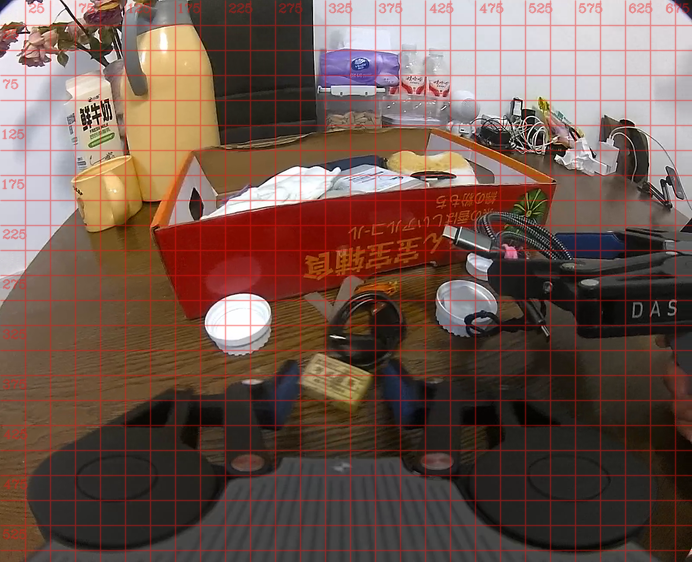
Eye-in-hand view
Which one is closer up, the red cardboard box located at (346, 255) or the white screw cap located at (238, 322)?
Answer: The white screw cap is closer to the camera.
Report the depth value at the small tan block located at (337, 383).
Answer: About 15.4 cm from the camera.
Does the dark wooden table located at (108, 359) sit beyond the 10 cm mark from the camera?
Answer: yes
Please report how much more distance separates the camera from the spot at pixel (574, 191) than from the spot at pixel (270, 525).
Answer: Estimated 40.7 cm.
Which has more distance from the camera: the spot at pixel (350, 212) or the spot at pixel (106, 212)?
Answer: The spot at pixel (106, 212) is deeper.
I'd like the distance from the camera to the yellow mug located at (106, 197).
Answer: Roughly 31.0 cm from the viewpoint.
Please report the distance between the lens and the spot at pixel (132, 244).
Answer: It's about 29.8 cm away.
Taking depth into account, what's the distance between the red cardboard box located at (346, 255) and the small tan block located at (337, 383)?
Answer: 9.0 cm or so.
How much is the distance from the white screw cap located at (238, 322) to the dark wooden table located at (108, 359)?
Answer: Estimated: 10.3 cm.
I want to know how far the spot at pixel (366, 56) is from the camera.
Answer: I'd say 44.3 cm.
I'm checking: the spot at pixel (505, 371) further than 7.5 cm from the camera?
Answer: yes
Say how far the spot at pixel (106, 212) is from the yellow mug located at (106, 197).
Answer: My estimate is 2.2 cm.
